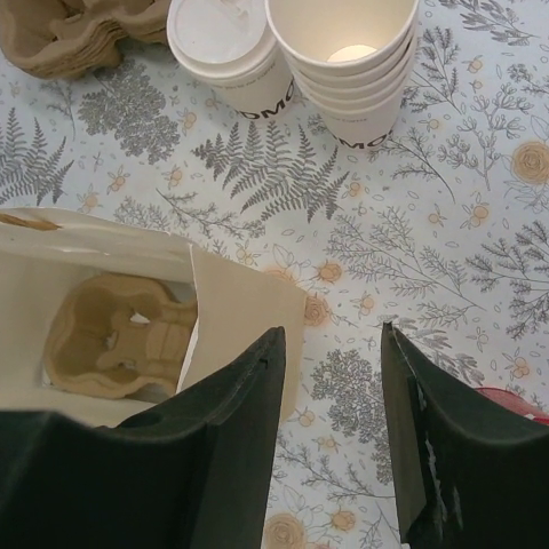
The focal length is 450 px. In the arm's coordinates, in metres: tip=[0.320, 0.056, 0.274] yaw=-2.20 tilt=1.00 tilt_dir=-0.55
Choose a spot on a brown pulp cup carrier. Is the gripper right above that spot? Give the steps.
Brown pulp cup carrier: pixel (57, 48)
Spot straight below the gripper: (369, 336)
Gap right in the image ≈ -0.276 m
Gap up in the image ≈ 0.255 m
Image right, in the arm's axes = (cos(yaw), sin(yaw)) = (cos(-2.20), sin(-2.20)) = (-0.589, -0.808)
Image up, in the arm's axes = (-sin(yaw), cos(yaw)) = (0.808, -0.589)
Move = gap right × image right + gap up × image up = -0.276 × (-0.589, -0.808) + 0.255 × (0.808, -0.589) = (0.369, 0.073) m
New position = tip + move = (0.320, 0.056) + (0.369, 0.073) = (0.689, 0.129) m
Distance to move = √(0.369² + 0.073²) = 0.376 m
Lined up (within 0.02 m)? 0.376 ≥ 0.02, so no
